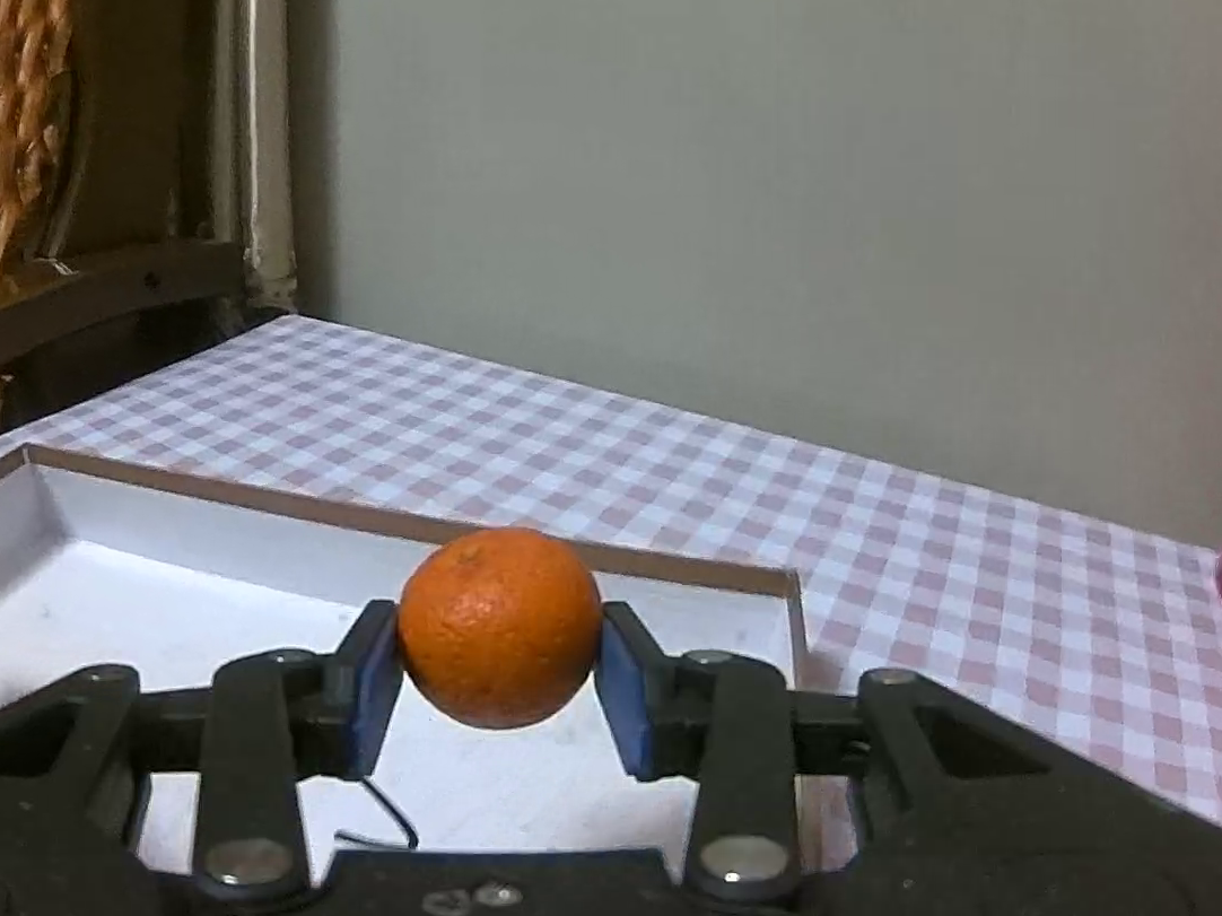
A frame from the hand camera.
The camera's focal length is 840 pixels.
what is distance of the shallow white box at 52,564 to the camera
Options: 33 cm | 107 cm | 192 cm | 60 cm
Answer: 33 cm
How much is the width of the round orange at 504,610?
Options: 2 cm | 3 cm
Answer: 3 cm
